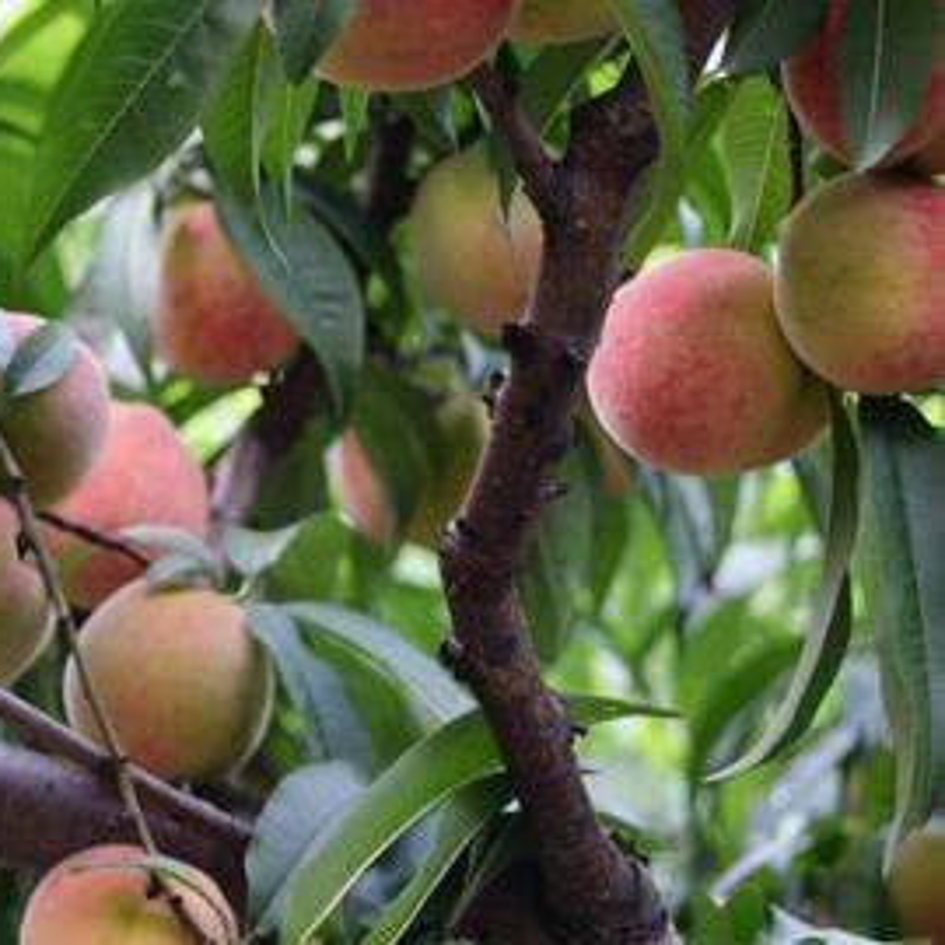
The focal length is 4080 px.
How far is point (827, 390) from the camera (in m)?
1.120
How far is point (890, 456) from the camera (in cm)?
109.4
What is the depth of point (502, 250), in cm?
144.0
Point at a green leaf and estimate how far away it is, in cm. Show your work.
Position in the image: (824, 610)
Edges: (775, 757), (841, 404)
Size in pixels = sqrt((841 - 775)^2 + (757 - 404)^2) = 359 px
True size: about 9.8 cm
Depth = focal length * true size / size in pixels = 4080 * 9.8 / 359 = 111.4 cm
